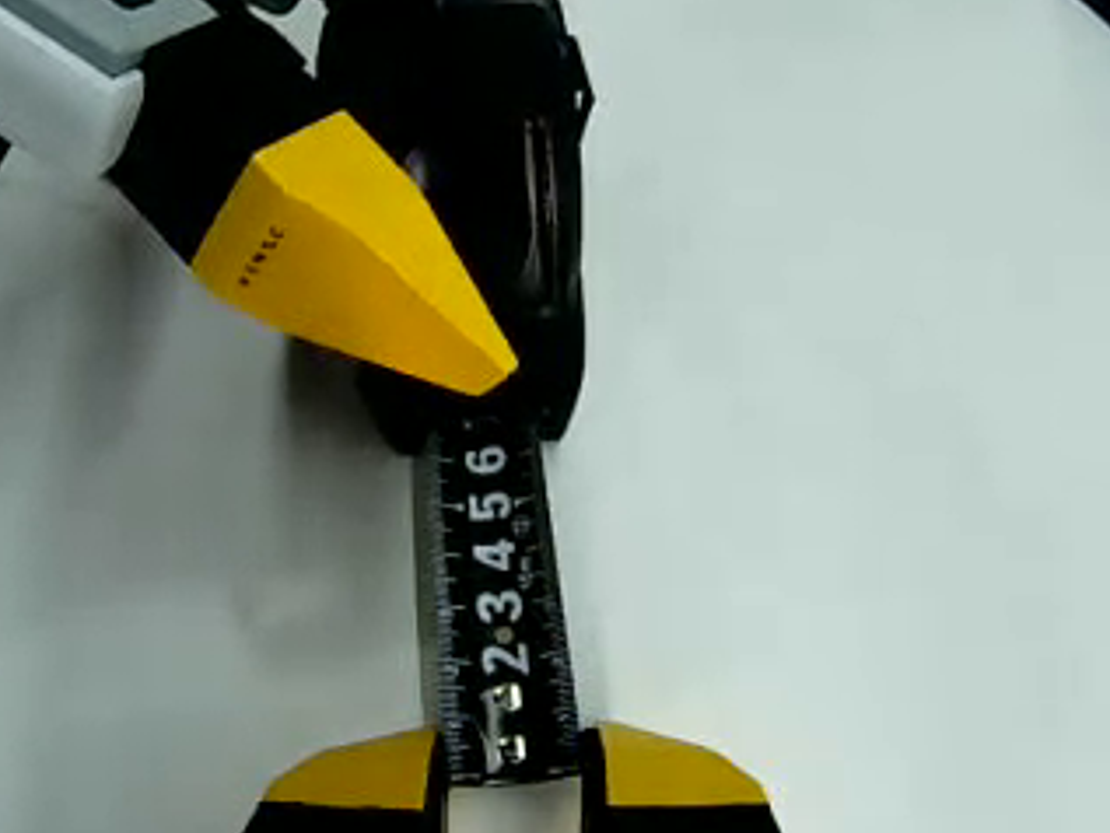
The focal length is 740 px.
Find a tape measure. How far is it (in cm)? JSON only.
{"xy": [502, 694], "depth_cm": 11.0}
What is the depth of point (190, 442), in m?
0.169
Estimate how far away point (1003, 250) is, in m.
0.192
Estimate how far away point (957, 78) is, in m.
0.242
